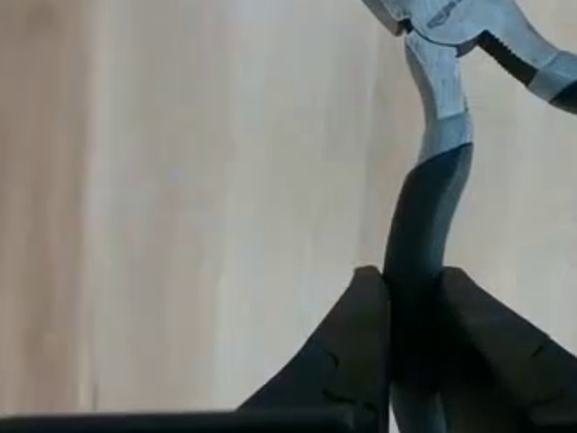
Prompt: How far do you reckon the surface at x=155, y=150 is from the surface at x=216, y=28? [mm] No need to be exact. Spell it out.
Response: Forty-two millimetres

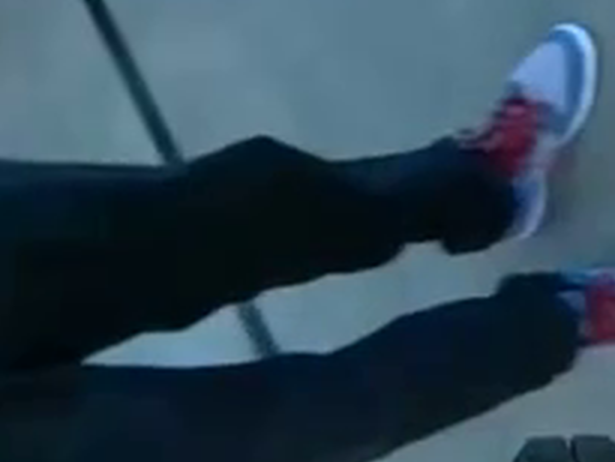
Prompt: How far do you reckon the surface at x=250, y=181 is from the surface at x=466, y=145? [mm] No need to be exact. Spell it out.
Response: Three hundred eighty-five millimetres

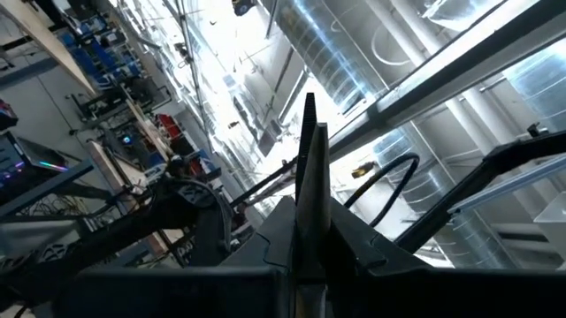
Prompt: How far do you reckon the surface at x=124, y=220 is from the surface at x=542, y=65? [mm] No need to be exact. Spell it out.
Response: One thousand six hundred eighty millimetres

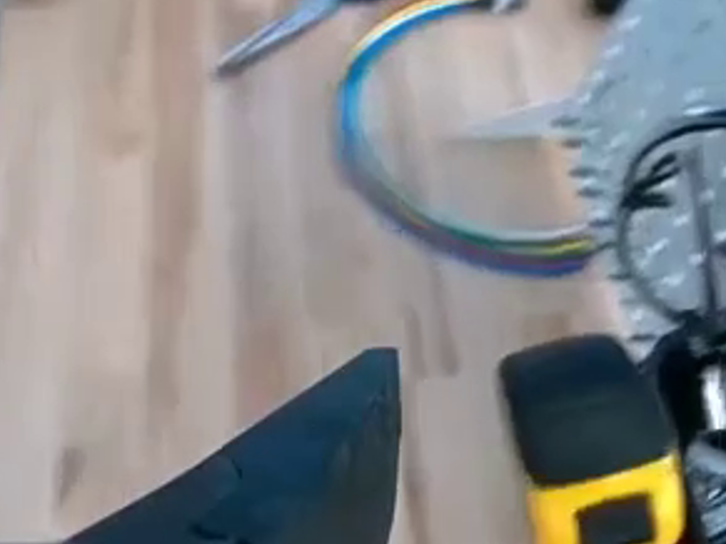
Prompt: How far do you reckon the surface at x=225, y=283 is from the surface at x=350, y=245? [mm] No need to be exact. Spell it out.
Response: Seventy-nine millimetres

